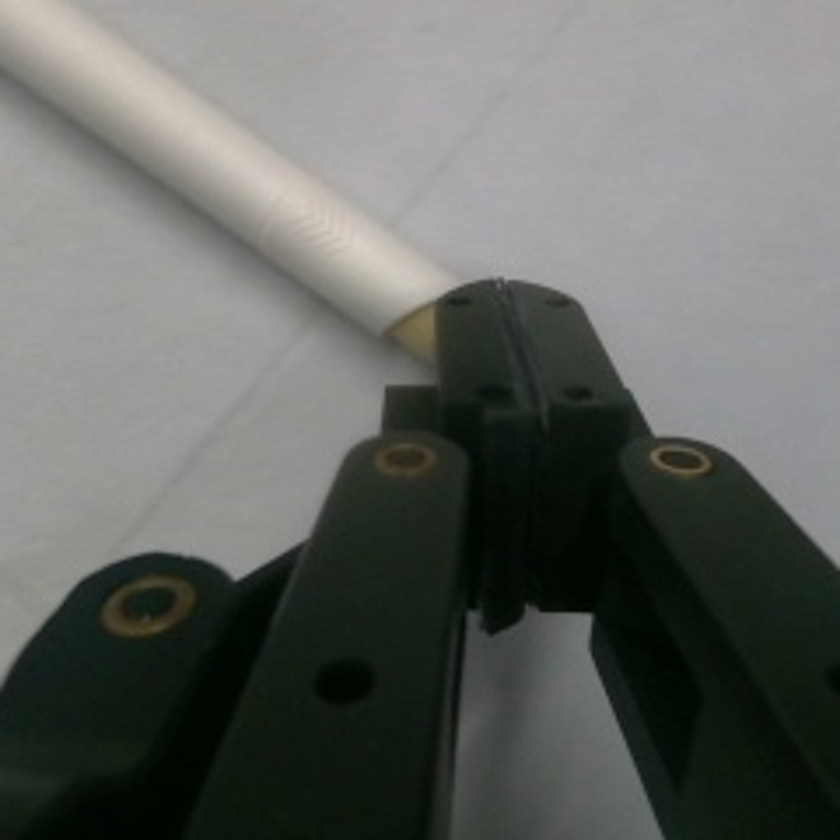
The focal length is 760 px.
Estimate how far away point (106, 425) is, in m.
0.10
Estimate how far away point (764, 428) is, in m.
0.12
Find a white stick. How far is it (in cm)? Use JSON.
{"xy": [348, 257], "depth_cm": 10.7}
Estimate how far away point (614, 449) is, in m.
0.08
